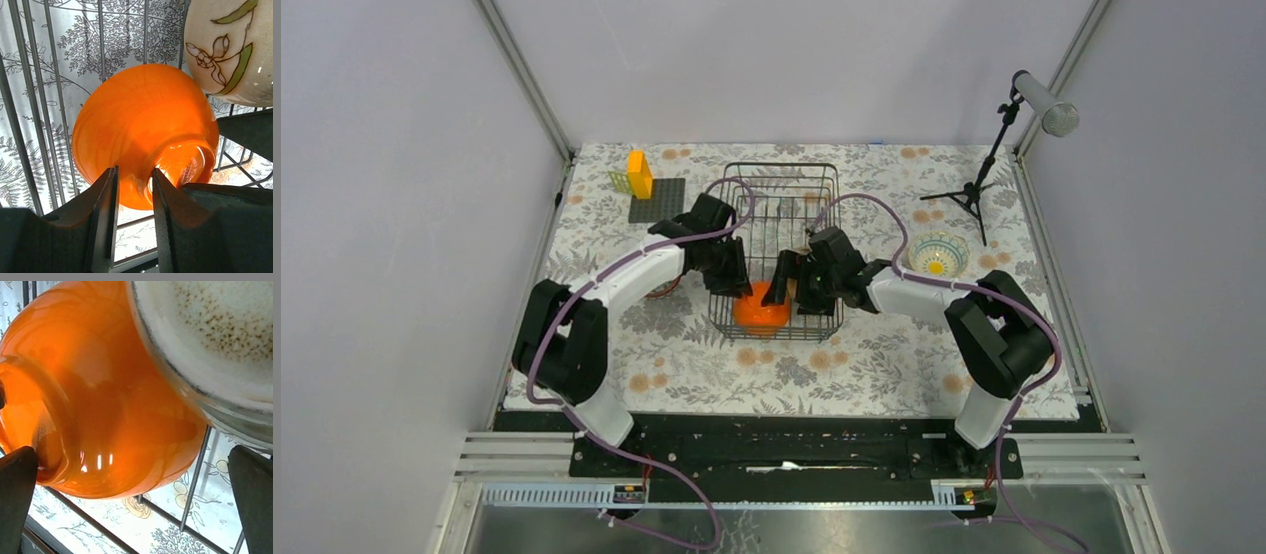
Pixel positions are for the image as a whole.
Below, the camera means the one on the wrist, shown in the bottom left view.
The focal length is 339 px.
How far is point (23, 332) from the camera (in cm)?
14.3
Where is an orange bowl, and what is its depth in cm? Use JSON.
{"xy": [97, 399], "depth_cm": 12.6}
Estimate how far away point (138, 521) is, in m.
0.247
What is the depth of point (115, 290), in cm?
13.8
